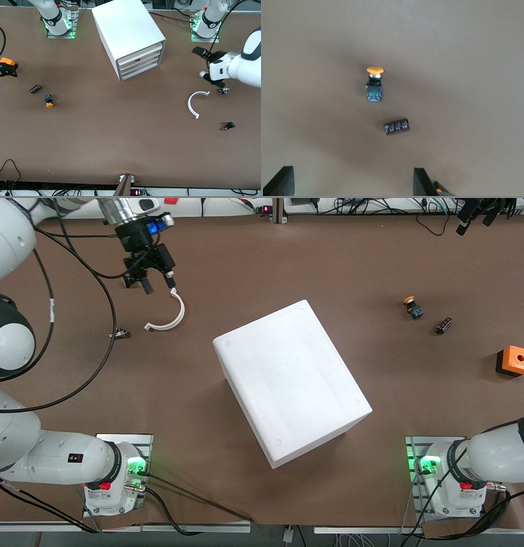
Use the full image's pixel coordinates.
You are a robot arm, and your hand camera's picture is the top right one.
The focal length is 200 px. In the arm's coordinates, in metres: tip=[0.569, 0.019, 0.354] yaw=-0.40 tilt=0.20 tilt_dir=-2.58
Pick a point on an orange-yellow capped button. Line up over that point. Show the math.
Orange-yellow capped button: at (374, 82)
Going straight down, the gripper lands at: (379, 85)
Error right in the image ≈ -0.009 m
Error up in the image ≈ 0.006 m
Image right, in the arm's axes = (cos(yaw), sin(yaw)) = (cos(-0.40), sin(-0.40)) = (0.921, -0.389)
Image up, in the arm's axes = (-sin(yaw), cos(yaw)) = (0.389, 0.921)
Move = error right · image right + error up · image up = -0.009 · (0.921, -0.389) + 0.006 · (0.389, 0.921) = (-0.006, 0.009) m
Target = tip + move = (0.569, 0.019) + (-0.006, 0.009) = (0.563, 0.028) m
Distance to move = √((-0.006)² + 0.009²) = 0.011 m
Already lined up (within 0.02 m)? 0.011 < 0.02, so yes
